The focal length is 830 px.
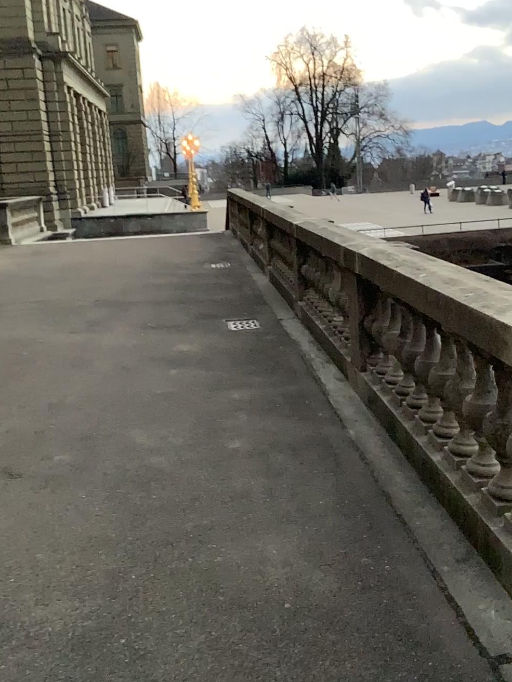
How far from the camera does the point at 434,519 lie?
12.6ft

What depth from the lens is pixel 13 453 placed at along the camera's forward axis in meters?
4.95

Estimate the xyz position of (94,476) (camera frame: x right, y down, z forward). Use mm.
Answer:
(-868, 732, 4564)

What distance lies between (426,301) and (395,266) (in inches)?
21.3

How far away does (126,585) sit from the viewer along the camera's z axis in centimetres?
340

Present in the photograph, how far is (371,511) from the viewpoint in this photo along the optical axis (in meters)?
3.97

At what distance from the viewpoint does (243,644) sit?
2.96 m

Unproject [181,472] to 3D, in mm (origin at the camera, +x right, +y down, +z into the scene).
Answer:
(-408, 717, 4583)

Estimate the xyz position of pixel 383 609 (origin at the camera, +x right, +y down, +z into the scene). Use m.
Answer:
(0.48, 1.00, 3.14)

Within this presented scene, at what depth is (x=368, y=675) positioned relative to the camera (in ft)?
8.99

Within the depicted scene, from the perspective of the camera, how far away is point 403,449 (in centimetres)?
469

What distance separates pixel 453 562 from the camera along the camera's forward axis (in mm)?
3429

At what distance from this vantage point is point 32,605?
10.8 feet
